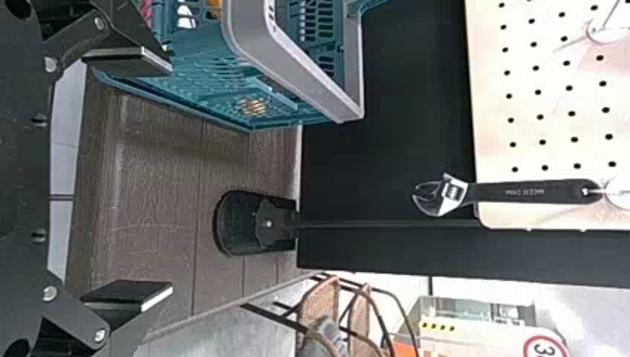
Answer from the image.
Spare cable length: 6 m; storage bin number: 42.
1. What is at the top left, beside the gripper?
A teal and grey plastic basket.
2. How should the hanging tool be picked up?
Grip it firmly by its handle and ease it off its hook without pulling on the board.
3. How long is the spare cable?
The spare cable is 6 m long.
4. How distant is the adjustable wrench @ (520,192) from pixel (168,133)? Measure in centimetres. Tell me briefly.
As the crow flies, pixel (168,133) to the adjustable wrench @ (520,192) is 33.7 centimetres.
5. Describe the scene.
The view is turned sideways, with dark gripper parts at the left edge and a brown wood-look surface next to them. A teal basket holding some items sits on the surface, near a black panel and a pale pegboard with an adjustable wrench hanging on it. Woven-looking chairs and a light floor can be seen in the background.
